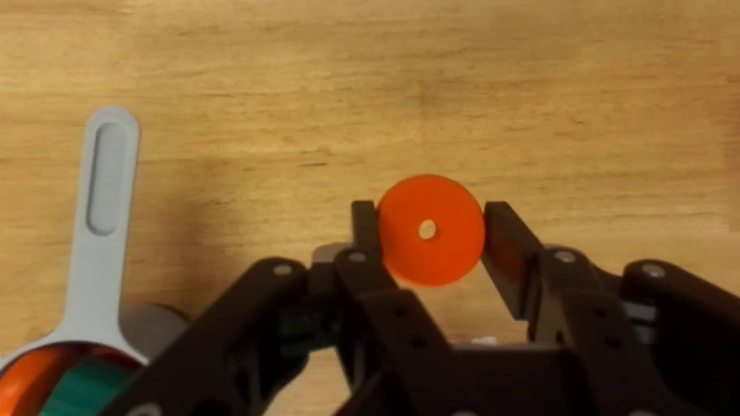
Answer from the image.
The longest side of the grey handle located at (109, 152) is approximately 3 inches.
